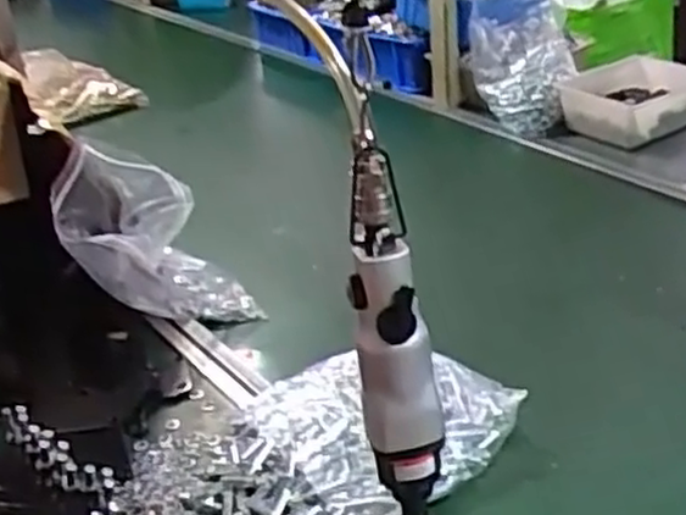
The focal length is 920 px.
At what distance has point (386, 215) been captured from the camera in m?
0.525

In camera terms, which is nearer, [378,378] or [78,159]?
[378,378]

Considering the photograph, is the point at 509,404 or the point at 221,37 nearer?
the point at 509,404

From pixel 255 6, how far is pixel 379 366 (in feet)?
5.312

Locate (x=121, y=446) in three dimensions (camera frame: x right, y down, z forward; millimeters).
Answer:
(-202, 172, 841)

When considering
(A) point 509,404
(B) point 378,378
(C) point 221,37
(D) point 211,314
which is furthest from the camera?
(C) point 221,37

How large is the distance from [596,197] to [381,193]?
0.835 m

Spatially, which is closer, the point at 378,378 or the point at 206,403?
the point at 378,378

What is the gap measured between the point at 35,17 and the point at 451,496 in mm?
2382

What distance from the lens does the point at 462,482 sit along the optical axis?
2.436 feet

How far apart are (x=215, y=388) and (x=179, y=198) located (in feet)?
0.611

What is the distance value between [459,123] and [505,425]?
0.820 meters

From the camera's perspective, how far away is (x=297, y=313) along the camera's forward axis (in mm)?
1774

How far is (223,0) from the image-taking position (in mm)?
2279

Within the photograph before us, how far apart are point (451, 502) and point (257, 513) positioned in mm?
154

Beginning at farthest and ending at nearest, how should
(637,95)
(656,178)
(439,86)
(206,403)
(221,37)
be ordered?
1. (221,37)
2. (439,86)
3. (637,95)
4. (656,178)
5. (206,403)

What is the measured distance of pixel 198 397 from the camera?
882 mm

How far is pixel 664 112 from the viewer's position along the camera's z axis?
4.351ft

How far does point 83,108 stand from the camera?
1719 millimetres

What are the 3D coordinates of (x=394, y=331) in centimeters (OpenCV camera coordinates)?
(3.0, 4.4, 53.9)

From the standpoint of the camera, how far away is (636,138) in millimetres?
1302

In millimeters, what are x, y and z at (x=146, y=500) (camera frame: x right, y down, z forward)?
(-163, 202, 762)

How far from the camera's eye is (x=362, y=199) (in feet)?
1.705
